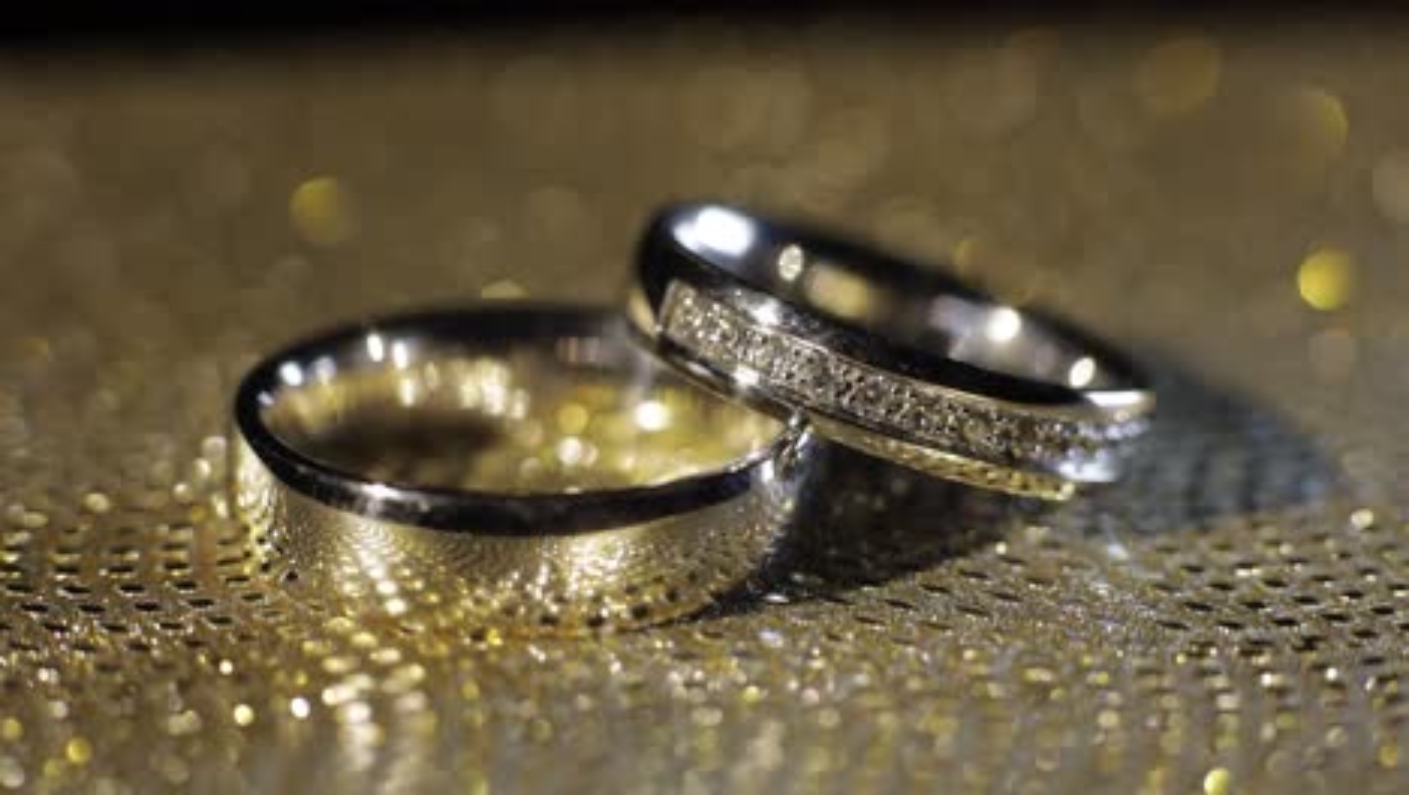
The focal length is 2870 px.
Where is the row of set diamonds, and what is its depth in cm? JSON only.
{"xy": [874, 386], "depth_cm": 10.6}
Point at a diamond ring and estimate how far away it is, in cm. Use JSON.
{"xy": [883, 350], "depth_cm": 10.6}
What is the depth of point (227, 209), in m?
0.15
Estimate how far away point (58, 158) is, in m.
0.16
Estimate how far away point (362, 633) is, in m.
0.10
